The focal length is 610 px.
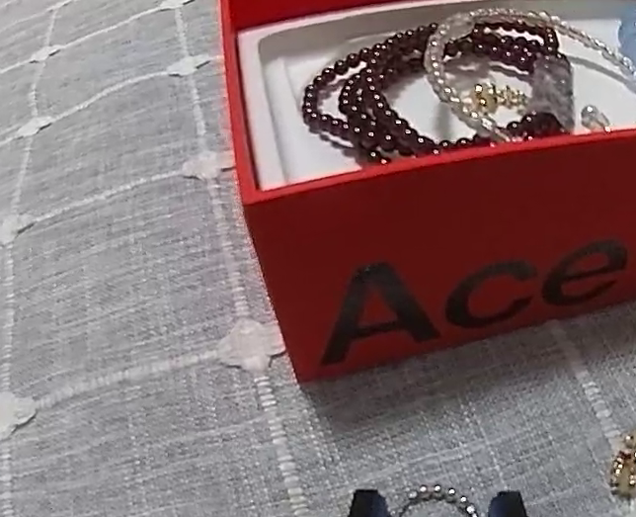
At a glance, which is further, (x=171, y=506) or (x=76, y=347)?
(x=76, y=347)

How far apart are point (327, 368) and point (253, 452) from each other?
25mm

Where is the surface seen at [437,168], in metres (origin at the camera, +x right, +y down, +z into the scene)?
(0.019, -0.015, 0.097)

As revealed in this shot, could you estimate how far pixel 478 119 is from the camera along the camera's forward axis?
119mm

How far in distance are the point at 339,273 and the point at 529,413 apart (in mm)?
55

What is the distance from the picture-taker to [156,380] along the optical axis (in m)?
0.14

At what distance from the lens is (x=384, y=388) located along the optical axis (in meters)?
0.14

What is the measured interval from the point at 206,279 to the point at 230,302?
1.1cm

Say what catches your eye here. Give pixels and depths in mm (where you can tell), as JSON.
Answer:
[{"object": "small gold charm", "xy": [628, 465], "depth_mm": 113}, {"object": "clear bead bracelet", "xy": [460, 54]}]

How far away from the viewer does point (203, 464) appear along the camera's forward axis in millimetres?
129

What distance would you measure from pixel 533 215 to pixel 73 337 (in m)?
0.12

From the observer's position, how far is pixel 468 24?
14.8 centimetres

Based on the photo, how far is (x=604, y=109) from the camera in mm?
136

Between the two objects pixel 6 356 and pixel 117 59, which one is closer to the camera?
pixel 6 356

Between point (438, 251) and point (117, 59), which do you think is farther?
point (117, 59)

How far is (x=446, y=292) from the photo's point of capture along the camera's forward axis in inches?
4.83

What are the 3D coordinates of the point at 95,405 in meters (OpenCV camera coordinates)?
(-0.057, 0.034, 0.143)

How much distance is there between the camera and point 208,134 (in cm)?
20.6
